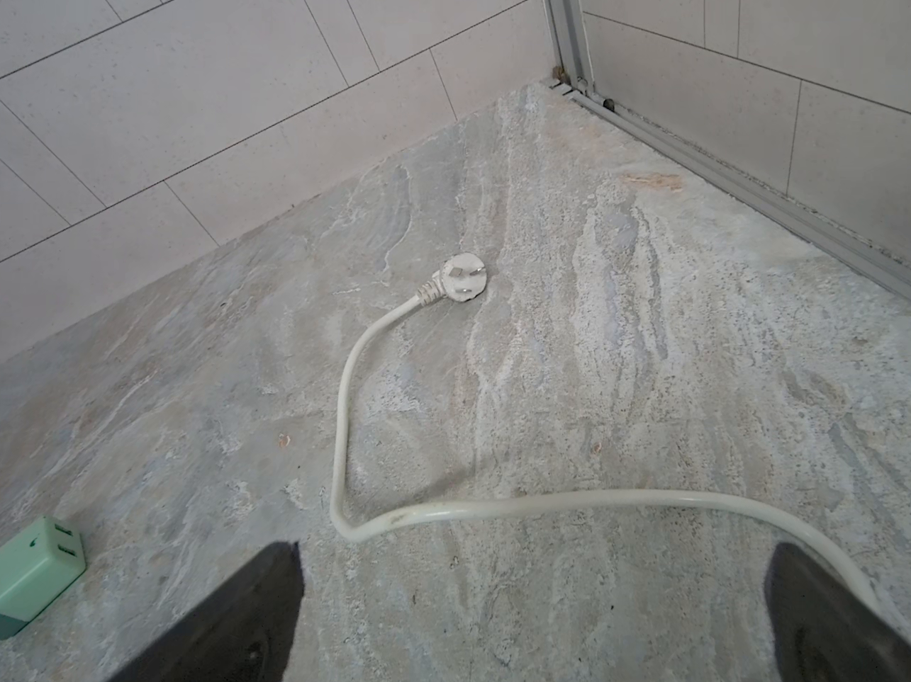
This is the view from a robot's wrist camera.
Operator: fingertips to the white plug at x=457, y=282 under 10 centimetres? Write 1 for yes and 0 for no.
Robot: 0
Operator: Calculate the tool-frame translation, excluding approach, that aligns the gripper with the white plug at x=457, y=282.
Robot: left 4.1 centimetres, down 5.3 centimetres
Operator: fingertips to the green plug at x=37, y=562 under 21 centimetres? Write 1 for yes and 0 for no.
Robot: 0
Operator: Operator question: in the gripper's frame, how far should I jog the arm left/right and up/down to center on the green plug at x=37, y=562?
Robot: left 26.9 centimetres, down 15.5 centimetres
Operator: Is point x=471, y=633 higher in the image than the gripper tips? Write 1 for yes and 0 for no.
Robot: 0
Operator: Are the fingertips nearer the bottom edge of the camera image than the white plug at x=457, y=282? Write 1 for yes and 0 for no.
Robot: 1
